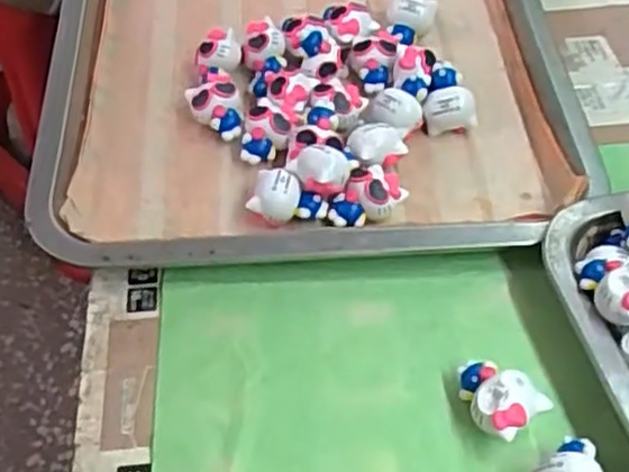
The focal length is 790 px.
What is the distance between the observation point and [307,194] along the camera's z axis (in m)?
0.358

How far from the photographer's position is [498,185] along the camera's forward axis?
1.261 feet

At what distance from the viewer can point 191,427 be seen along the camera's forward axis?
301 millimetres

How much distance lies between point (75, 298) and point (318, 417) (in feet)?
3.512

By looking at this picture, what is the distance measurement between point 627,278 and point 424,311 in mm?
82

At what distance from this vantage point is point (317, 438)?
0.991 feet

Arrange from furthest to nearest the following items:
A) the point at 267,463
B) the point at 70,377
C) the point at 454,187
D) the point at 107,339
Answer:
the point at 70,377, the point at 454,187, the point at 107,339, the point at 267,463

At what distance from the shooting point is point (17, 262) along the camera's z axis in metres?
1.372

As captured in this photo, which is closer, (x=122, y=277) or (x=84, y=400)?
(x=84, y=400)

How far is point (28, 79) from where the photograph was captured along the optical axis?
106.8cm

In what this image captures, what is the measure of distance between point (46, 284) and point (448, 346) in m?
1.116

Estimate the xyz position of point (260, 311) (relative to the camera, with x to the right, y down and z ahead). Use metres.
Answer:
(-0.023, 0.032, 0.336)

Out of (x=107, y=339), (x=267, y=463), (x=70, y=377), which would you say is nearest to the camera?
(x=267, y=463)

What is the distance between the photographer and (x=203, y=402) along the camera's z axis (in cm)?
30.8

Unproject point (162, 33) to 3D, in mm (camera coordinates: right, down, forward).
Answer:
(-87, -116, 451)

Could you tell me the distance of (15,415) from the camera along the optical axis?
3.807ft

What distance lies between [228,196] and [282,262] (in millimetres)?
50

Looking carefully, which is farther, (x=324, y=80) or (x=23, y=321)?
(x=23, y=321)

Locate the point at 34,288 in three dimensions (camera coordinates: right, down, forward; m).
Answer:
(-0.468, 0.087, 1.319)

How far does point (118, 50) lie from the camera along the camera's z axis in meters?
0.438

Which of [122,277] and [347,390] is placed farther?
[122,277]

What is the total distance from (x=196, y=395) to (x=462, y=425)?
10.4 cm
